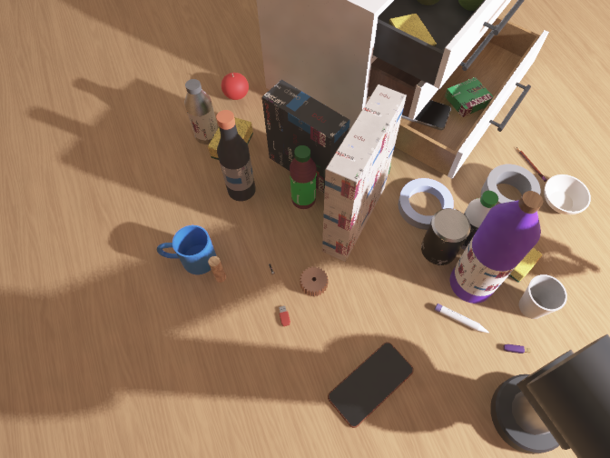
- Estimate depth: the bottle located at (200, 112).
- 104.1cm.
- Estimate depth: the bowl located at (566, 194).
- 105.2cm.
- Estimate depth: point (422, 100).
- 97.9cm.
